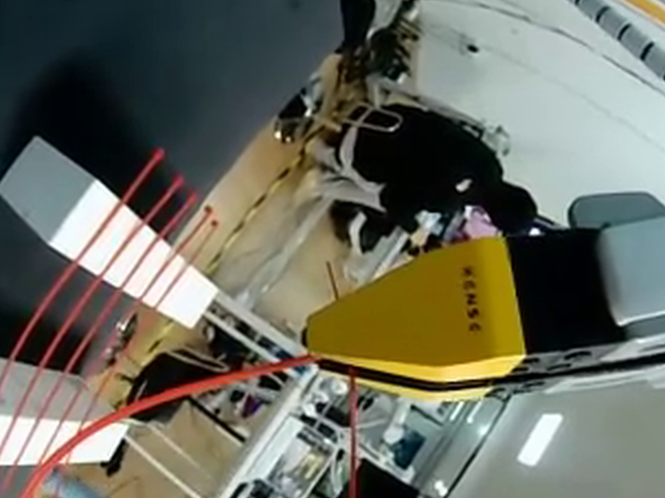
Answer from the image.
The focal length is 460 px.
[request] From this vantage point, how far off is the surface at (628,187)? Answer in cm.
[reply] That's 274.6 cm.
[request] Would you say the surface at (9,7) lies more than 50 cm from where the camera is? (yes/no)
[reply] No
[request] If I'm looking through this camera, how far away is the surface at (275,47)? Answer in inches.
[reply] Somewhere near 22.6 in.
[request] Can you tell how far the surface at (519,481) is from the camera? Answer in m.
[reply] Maybe 3.797 m.
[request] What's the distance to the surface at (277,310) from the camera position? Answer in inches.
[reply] It's roughly 137.8 in from the lens.
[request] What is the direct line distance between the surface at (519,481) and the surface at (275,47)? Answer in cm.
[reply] About 448.1 cm.
